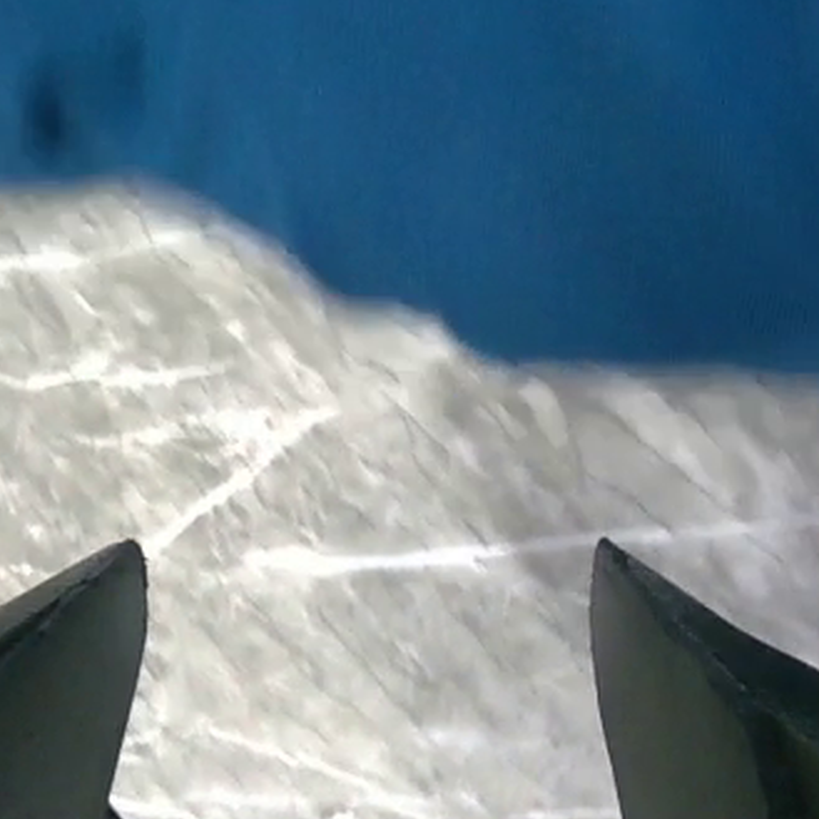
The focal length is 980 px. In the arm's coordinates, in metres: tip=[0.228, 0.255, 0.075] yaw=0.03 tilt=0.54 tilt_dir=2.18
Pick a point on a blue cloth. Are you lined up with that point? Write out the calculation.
Blue cloth: at (812, 115)
Spot straight below the gripper: (471, 416)
Gap right in the image ≈ 0.056 m
Gap up in the image ≈ 0.062 m
Image right, in the arm's axes = (cos(yaw), sin(yaw)) = (cos(0.03), sin(0.03)) = (1.000, 0.030)
Image up, in the arm's axes = (-sin(yaw), cos(yaw)) = (-0.030, 1.000)
Move = gap right × image right + gap up × image up = 0.056 × (1.000, 0.030) + 0.062 × (-0.030, 1.000) = (0.054, 0.064) m
Target = tip + move = (0.228, 0.255) + (0.054, 0.064) = (0.282, 0.319) m
Length of the move = √(0.054² + 0.064²) = 0.084 m
Lined up (within 0.02 m)? 0.084 ≥ 0.02, so no
